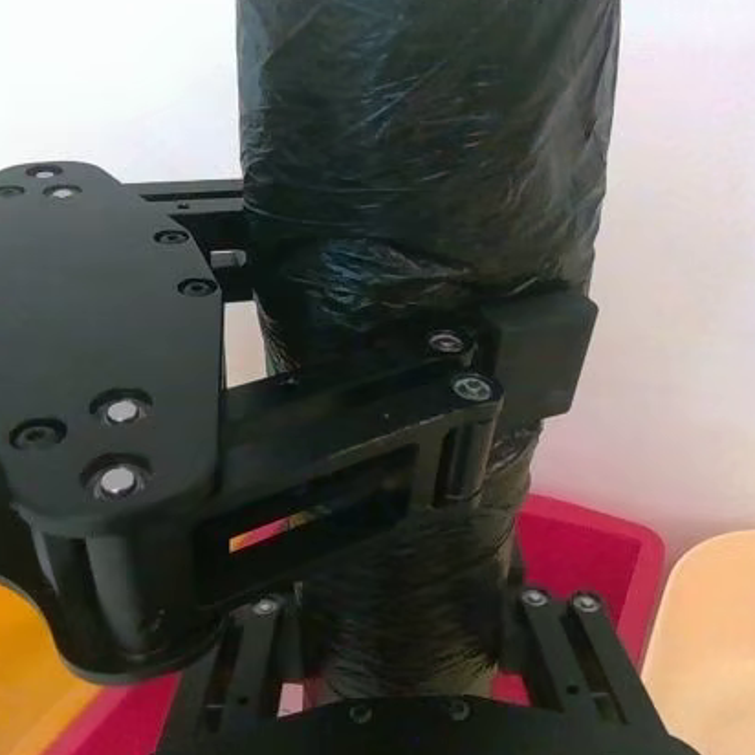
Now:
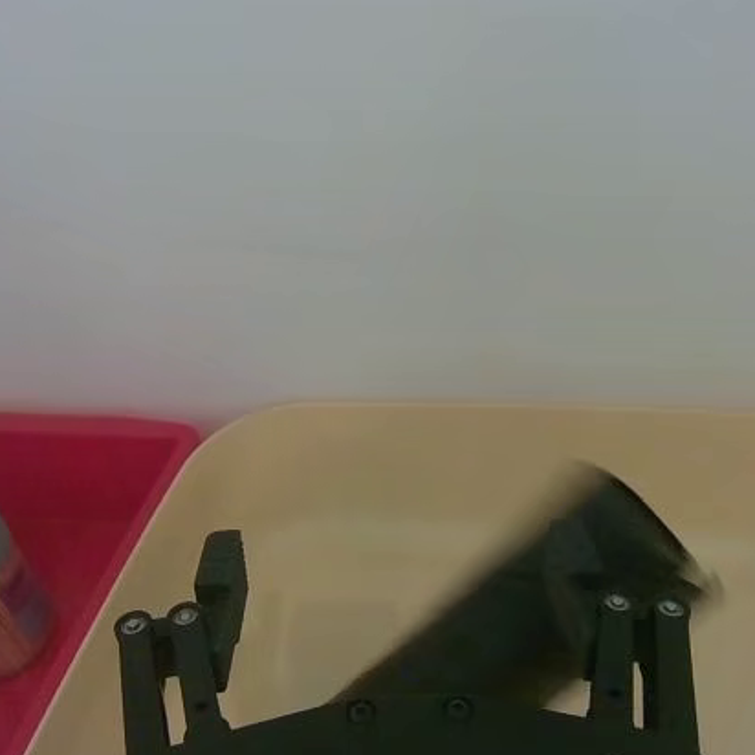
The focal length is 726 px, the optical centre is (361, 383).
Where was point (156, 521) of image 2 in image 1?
[656, 636]
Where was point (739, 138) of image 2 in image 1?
out of view
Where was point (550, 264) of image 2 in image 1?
out of view
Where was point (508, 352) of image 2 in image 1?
out of view
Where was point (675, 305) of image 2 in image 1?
out of view
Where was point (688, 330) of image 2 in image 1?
out of view
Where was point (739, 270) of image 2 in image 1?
out of view
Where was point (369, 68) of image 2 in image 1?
out of view
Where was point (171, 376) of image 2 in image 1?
[622, 468]
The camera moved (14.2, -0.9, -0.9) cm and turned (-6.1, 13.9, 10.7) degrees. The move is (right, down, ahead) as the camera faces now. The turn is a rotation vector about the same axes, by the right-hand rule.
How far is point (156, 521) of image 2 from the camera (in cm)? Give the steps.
Match in image 1: (656, 636)
Lens distortion: small
Corrected for the turn = (656, 636) rotated by (6.1, -13.9, -10.7) degrees = (492, 501)
Disparity in x = 492 − 156 = 336 px
Pixels from centre = 492 − 361 = 131 px
Depth = (focal length × move right − pixels from centre × move ahead) / disparity = (726 × 14.2 − 131 × (-0.9)) / 336 = (10309.2 − (-117.9)) / 336 = 10427.1 / 336 = 31.0 cm
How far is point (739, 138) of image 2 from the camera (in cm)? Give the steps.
Match in image 1: out of view, so can't triangulate
Depth by eye ≈ 27.1 cm
